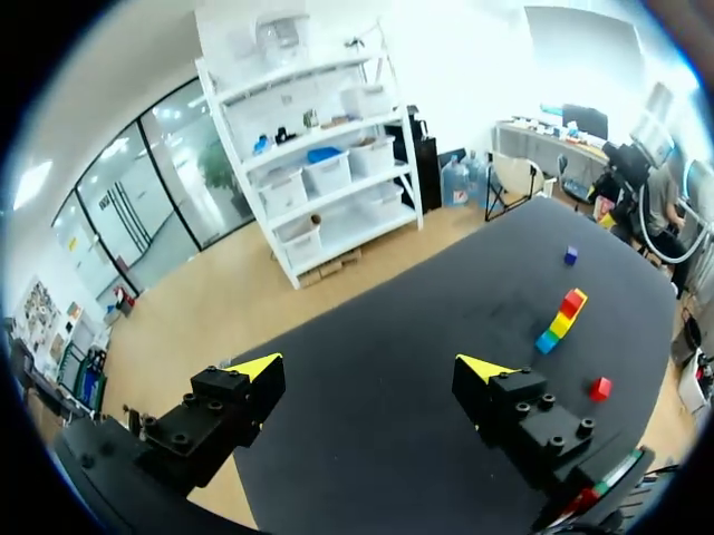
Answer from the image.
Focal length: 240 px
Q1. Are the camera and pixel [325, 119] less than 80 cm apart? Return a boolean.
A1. False

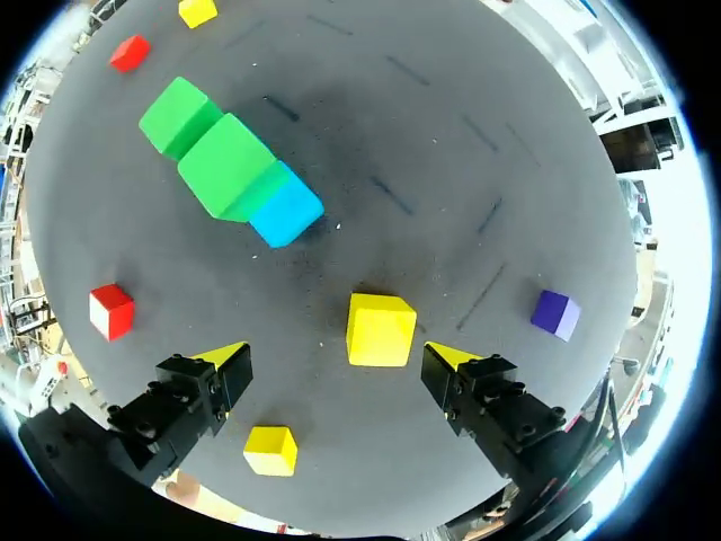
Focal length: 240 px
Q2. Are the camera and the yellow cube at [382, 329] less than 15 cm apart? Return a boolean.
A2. True

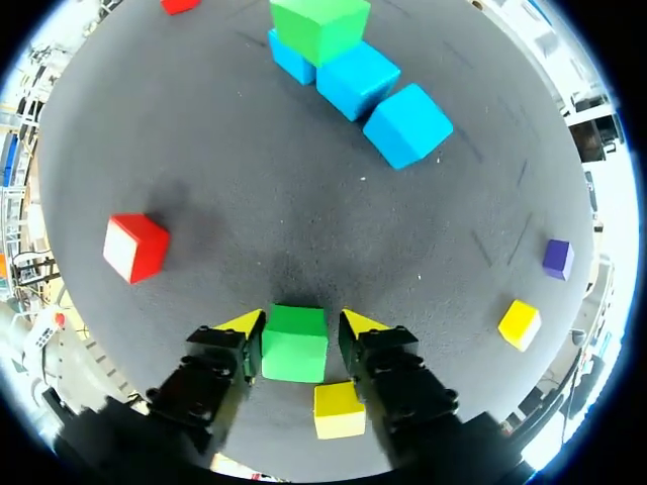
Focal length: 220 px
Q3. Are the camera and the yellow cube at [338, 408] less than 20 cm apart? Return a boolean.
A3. True

